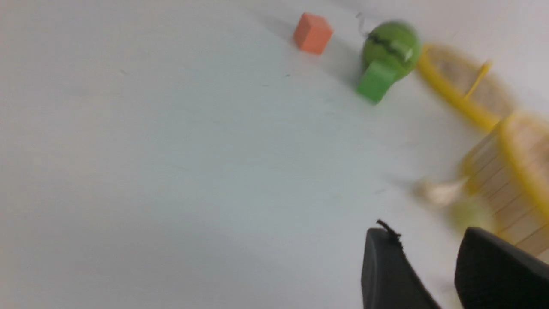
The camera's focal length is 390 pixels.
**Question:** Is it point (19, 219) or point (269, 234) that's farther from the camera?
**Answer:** Ranking point (19, 219) and point (269, 234) by depth, the farther comes out as point (269, 234).

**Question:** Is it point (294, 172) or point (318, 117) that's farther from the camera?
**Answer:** Ranking point (294, 172) and point (318, 117) by depth, the farther comes out as point (318, 117).

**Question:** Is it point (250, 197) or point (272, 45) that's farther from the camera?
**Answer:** Ranking point (250, 197) and point (272, 45) by depth, the farther comes out as point (272, 45).

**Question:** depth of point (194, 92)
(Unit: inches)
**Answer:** Point (194, 92) appears at a camera distance of 13.0 inches.

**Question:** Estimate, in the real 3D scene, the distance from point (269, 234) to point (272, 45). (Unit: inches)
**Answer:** The distance from point (269, 234) to point (272, 45) is 10.3 inches.

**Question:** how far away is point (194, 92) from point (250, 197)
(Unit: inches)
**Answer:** distance from point (250, 197) to point (194, 92) is roughly 4.5 inches

